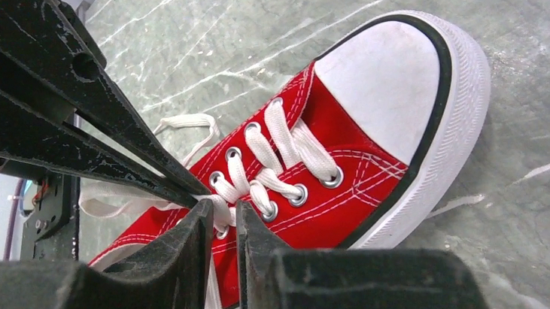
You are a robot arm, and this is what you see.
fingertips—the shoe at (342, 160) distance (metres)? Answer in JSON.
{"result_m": 0.056}
